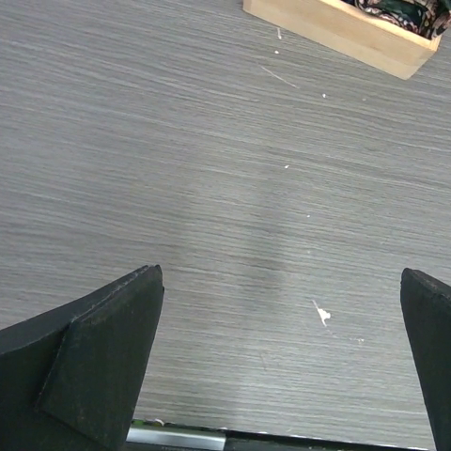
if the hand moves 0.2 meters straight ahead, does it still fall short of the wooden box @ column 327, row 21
Yes.
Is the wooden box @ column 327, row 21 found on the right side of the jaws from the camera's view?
Yes.
